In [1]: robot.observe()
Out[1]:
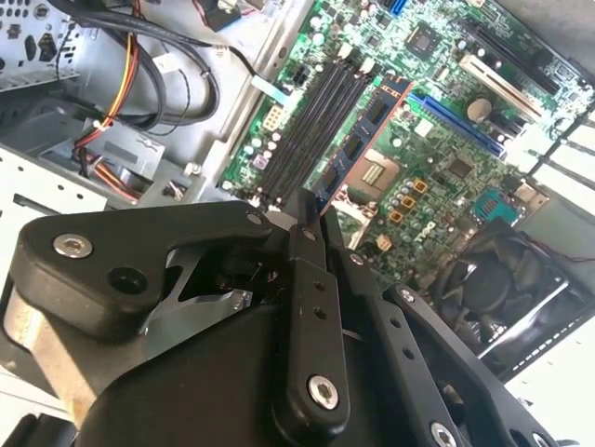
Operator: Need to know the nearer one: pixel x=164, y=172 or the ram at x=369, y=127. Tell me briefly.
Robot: Should be the ram at x=369, y=127.
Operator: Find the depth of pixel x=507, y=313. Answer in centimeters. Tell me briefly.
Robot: Looks like 25.8 cm.
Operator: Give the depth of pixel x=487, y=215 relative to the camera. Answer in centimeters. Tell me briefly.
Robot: 34.3 cm or so.
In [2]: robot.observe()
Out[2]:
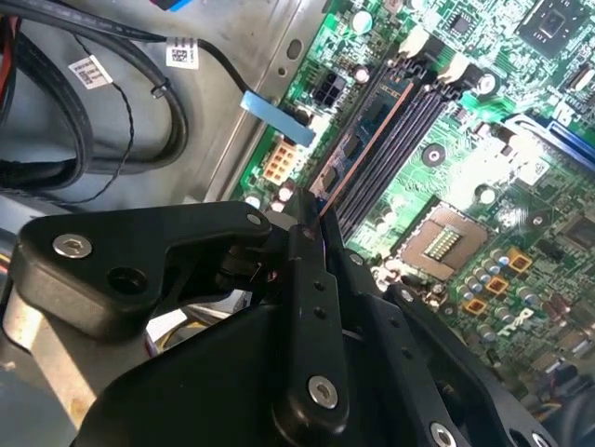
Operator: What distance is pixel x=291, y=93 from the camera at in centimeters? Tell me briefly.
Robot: Looks like 17.2 cm.
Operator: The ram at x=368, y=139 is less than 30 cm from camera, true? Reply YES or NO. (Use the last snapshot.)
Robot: YES
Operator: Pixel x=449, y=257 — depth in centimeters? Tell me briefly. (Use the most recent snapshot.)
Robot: Around 21.4 cm.
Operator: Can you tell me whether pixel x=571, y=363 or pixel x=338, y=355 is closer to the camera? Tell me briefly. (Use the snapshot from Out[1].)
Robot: Pixel x=338, y=355, I think.
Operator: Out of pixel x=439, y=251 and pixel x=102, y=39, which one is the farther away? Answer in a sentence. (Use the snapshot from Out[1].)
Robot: Pixel x=439, y=251 lies farther out.
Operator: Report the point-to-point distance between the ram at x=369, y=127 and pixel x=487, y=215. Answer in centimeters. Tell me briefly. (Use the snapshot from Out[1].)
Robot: Roughly 25.5 cm in a straight line.
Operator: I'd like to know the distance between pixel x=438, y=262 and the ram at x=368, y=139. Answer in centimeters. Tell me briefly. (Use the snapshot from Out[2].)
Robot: About 8.9 cm apart.
